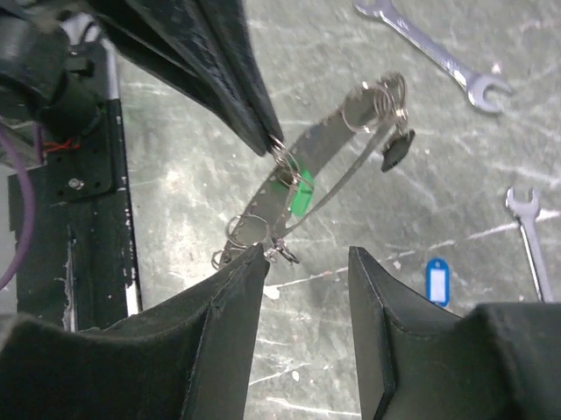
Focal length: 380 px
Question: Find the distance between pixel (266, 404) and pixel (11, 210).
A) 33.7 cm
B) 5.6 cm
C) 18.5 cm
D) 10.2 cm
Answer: A

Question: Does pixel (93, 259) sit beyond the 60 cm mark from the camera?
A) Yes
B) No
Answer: B

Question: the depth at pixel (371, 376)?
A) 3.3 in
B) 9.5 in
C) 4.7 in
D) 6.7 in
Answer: A

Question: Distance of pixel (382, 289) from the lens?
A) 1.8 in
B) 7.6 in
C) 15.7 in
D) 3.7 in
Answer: D

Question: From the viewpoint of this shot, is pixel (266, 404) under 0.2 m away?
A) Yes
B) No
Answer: B

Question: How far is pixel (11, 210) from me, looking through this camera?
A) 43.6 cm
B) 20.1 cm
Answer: A

